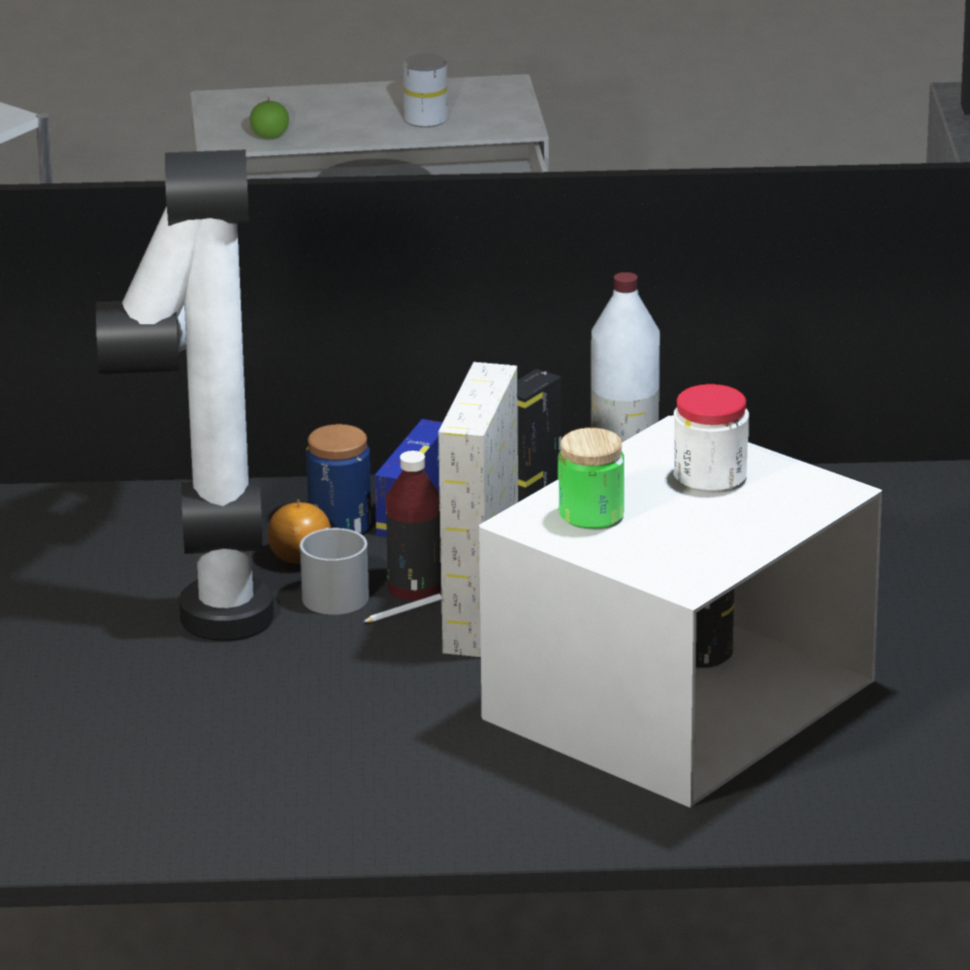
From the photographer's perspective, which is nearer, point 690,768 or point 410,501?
point 690,768

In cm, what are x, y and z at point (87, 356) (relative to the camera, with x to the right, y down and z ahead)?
(-55.6, -18.0, 558.9)

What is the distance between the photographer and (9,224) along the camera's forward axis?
5.49m

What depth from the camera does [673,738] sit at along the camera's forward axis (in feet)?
14.97

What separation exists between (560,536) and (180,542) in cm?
72.5

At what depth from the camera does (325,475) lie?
201.51 inches

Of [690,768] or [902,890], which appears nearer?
[690,768]

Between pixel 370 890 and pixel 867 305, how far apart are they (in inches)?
58.10

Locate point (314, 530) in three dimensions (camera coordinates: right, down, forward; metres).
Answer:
(-0.216, 0.057, 5.069)

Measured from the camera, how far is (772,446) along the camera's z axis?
224.01 inches

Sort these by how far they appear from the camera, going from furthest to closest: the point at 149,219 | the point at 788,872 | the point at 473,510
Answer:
the point at 149,219, the point at 473,510, the point at 788,872

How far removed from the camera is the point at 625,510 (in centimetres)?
467.6

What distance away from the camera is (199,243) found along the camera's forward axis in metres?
4.76

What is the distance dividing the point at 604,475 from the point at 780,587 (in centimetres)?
37.5

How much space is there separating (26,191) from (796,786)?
150.1cm

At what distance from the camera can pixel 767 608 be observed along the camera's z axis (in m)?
4.90

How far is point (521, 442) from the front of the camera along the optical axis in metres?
5.15
